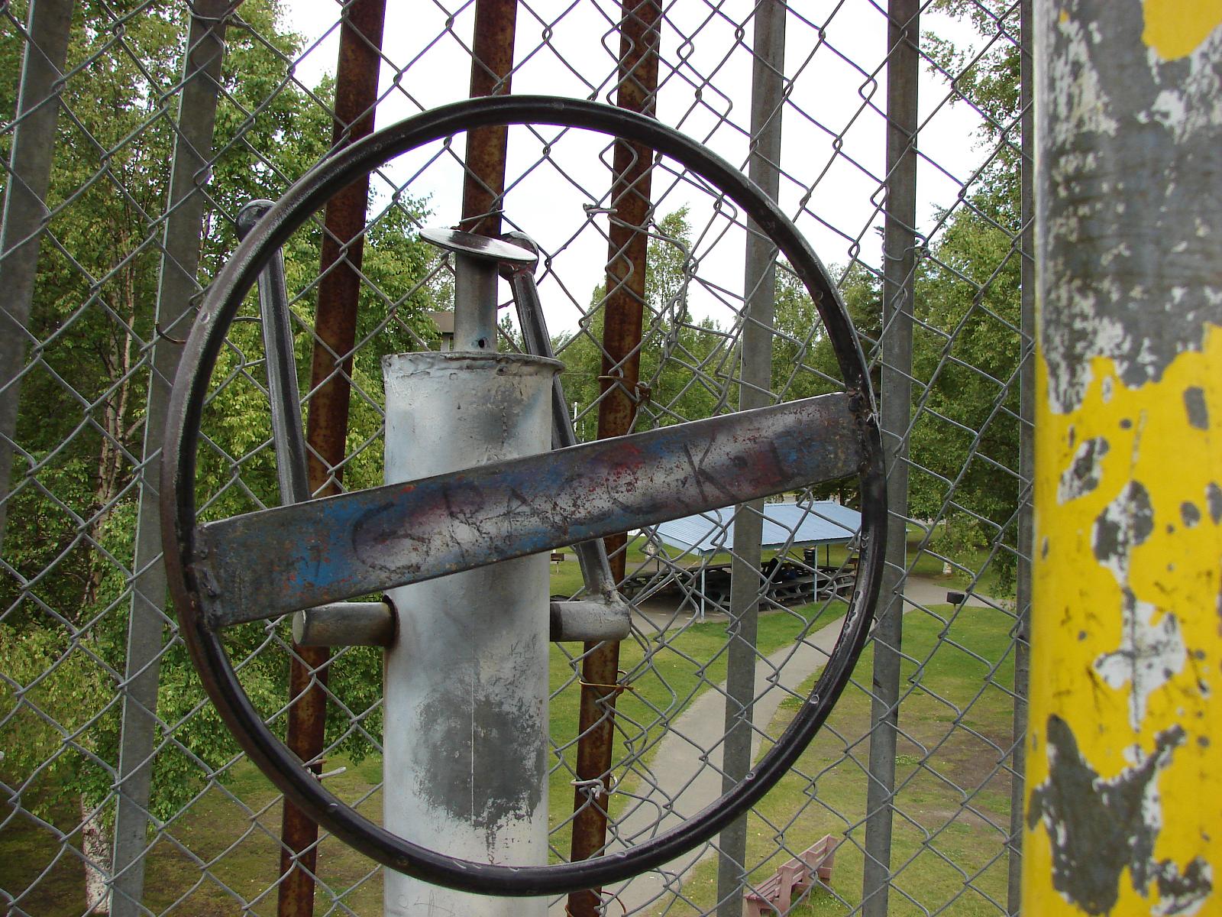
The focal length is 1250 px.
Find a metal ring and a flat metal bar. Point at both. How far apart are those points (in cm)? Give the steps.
Metal ring: at (186, 505), depth ≈ 63.0 cm
Flat metal bar: at (513, 507), depth ≈ 67.7 cm
Gap in the image plane ≈ 16.1 cm
Depth gap = 67.7 - 63.0 = 4.7 cm
Total distance = sqrt(gap in the image plane^2 + depth gap^2) = sqrt(16.1^2 + 4.7^2) = 16.8 cm
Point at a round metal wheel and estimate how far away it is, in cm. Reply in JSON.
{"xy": [376, 519], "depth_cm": 66.1}
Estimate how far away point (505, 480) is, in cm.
67.7
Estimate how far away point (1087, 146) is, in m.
0.46
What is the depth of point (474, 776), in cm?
72.2
